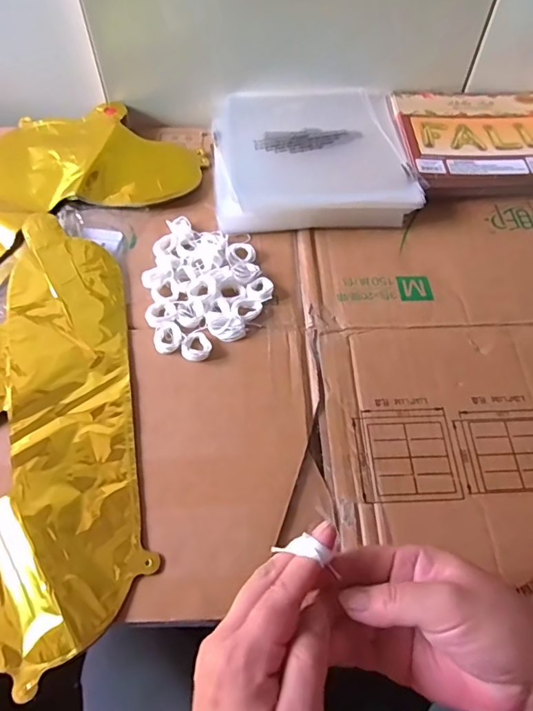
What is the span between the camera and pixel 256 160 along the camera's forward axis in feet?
1.93

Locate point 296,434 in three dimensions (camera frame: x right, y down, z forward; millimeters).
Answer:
(26, 67, 435)

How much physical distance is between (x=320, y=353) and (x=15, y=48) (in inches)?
23.03

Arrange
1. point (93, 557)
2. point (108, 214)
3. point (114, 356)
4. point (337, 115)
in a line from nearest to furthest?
1. point (93, 557)
2. point (114, 356)
3. point (108, 214)
4. point (337, 115)

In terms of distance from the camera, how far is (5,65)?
693 mm

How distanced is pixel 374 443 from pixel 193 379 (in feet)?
0.56

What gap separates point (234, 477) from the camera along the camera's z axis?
0.42 metres

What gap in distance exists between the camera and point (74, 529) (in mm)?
385

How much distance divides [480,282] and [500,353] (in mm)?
90

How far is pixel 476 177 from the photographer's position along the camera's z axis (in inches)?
22.76

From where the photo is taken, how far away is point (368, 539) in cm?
39.7

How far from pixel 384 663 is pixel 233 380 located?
0.25 metres

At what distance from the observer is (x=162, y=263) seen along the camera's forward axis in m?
0.52

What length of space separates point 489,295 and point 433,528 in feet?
0.82

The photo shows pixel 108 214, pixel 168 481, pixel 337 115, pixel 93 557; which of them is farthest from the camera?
pixel 337 115

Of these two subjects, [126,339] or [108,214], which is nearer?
[126,339]

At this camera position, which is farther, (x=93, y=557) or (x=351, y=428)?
(x=351, y=428)

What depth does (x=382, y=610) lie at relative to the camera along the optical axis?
0.878 feet

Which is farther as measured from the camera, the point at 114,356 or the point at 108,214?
the point at 108,214

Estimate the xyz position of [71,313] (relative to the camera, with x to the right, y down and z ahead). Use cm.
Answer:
(-18.7, -4.0, 48.7)

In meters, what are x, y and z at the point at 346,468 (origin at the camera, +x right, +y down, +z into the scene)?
(0.066, 0.095, 0.424)

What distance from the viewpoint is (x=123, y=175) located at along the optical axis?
23.22 inches

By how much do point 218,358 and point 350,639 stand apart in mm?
259
